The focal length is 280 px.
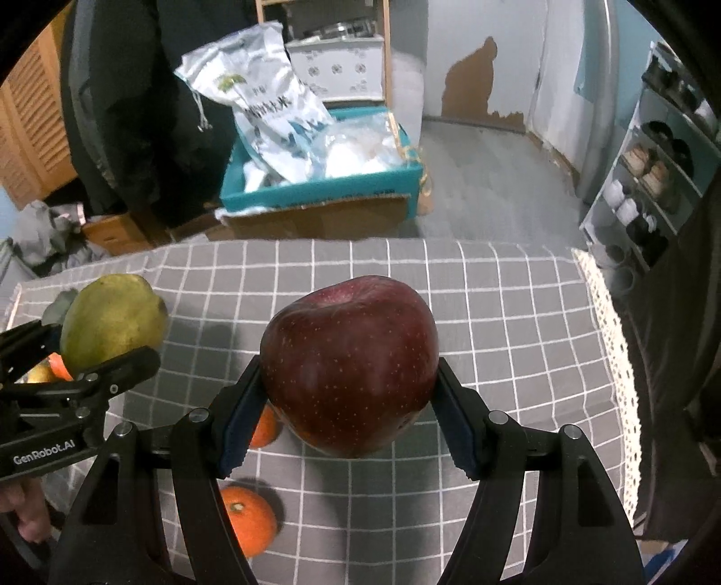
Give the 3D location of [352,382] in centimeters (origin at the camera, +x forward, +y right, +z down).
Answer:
(7.6, 0.1, 2.6)

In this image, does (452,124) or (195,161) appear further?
(452,124)

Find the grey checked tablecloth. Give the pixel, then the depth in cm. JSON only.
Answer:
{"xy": [496, 324], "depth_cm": 25.8}

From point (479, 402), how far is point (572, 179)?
1616mm

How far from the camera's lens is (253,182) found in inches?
19.16

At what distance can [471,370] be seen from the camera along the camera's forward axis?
0.789 ft

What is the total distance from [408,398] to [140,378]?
0.440 feet

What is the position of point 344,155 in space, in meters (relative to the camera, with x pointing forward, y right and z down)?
(0.453, -0.007, -0.240)

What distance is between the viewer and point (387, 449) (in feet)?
0.689

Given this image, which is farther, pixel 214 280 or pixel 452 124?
pixel 452 124

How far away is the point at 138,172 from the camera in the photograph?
43.1 centimetres

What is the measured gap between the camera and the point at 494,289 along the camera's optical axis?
0.883 feet

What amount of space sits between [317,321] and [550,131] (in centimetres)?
180.3

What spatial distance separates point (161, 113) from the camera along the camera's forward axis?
0.404 metres

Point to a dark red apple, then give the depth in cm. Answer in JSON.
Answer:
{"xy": [349, 365], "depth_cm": 7.7}

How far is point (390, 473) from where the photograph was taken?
19.7 cm

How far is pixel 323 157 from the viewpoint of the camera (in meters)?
0.454

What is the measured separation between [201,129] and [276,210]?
21.8 cm

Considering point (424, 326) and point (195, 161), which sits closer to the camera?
point (424, 326)
